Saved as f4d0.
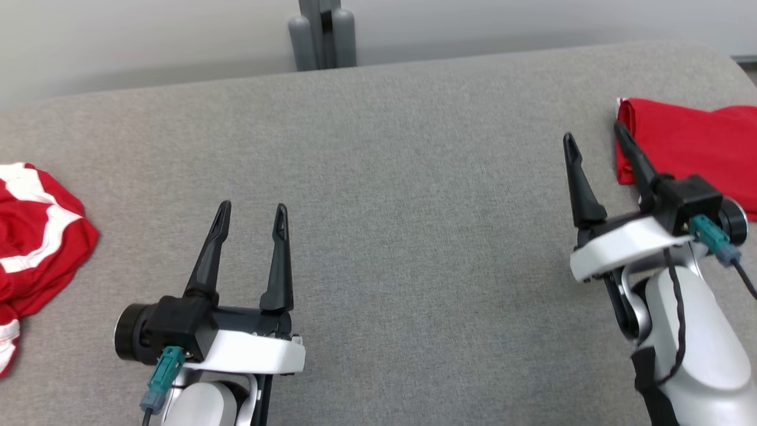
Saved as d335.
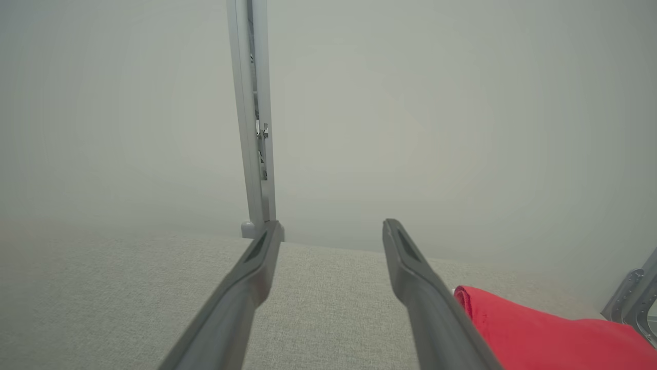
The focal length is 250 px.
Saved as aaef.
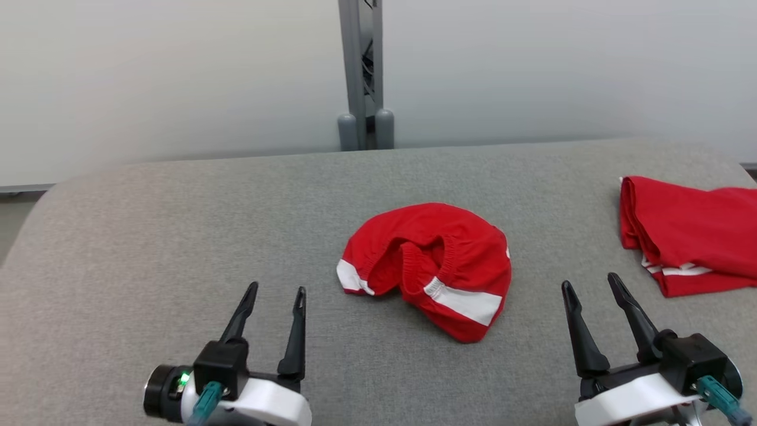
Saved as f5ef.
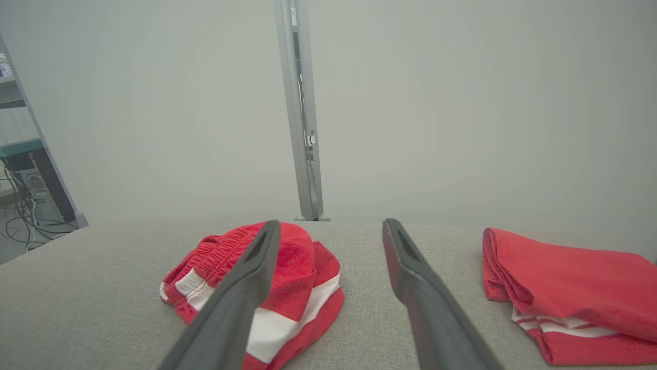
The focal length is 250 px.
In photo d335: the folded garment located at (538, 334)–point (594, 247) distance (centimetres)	59
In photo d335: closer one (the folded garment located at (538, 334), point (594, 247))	folded garment located at (538, 334)
